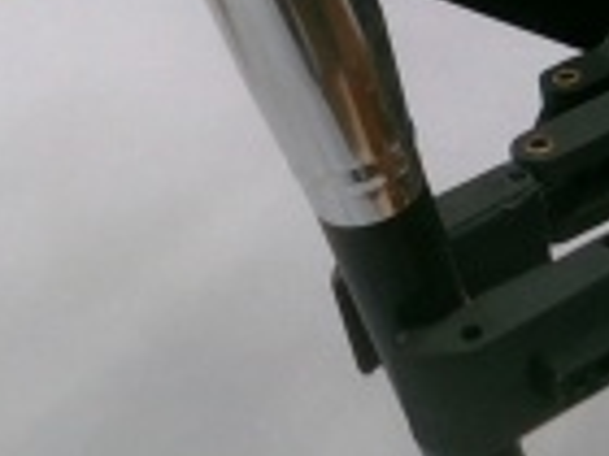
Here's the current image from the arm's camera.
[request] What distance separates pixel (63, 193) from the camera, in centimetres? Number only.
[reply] 34.6
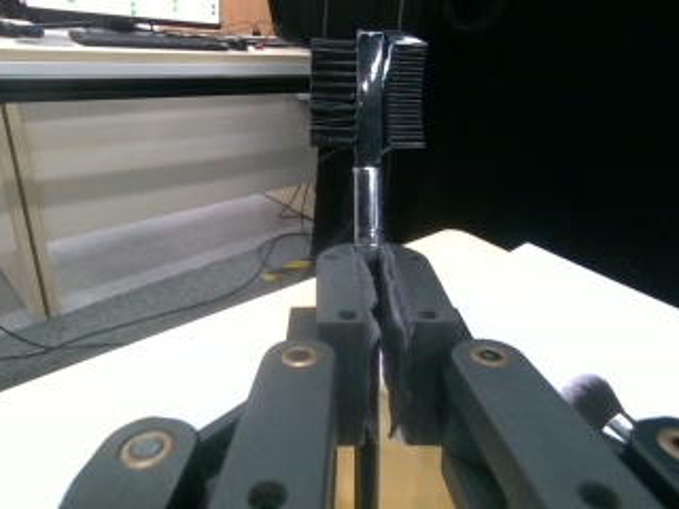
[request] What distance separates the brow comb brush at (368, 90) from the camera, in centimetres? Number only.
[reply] 11.8
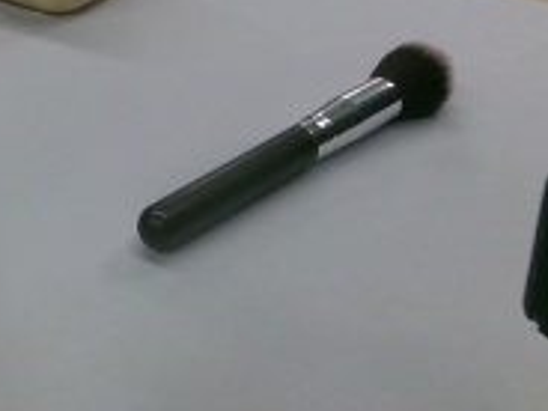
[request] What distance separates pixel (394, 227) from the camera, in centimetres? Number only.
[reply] 24.6
